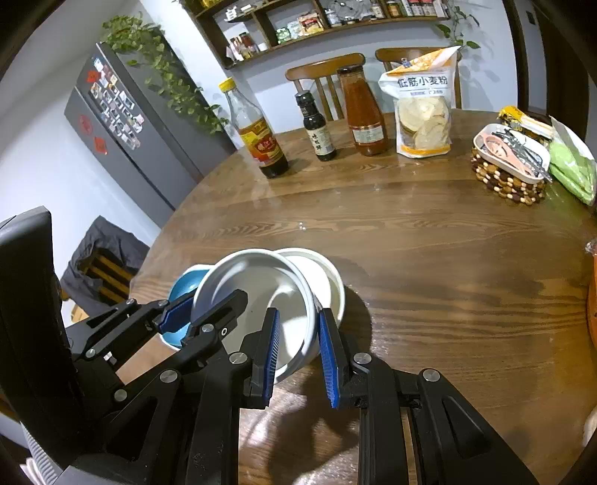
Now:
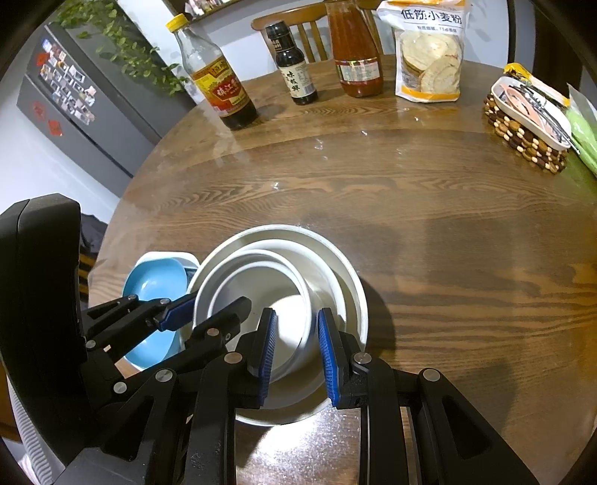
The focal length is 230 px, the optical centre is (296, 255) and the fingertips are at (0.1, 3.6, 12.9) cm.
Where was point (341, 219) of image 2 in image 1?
[342, 249]
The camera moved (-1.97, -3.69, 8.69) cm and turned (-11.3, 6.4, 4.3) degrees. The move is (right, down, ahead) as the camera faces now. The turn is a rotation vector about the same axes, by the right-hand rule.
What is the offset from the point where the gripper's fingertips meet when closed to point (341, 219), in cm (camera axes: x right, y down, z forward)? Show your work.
Same point in image 1: (342, 249)
Lens distortion: small
Without the rotation = (342, 249) rotated by (11.3, -6.4, -4.3) degrees = (314, 201)
Parallax in x = 314 - 341 = -27 px
Pixels from centre = 314 - 296 = 18 px
Depth = (focal length * move right - pixels from centre * move ahead) / parallax = (230 * (-1.97) - 18 * 8.69) / (-27) = (-453.1 - 156.42) / (-27) = -609.52 / (-27) = 22.6 cm
Right of the camera ≈ 4.6 cm
Down from the camera ≈ -3.7 cm
From the fingertips = (right, down, depth) - fingertips = (4.6, -3.7, 22.6) - (0.1, 3.6, 12.9) = (4.5, -7.3, 9.7) cm
Between the fingers? no
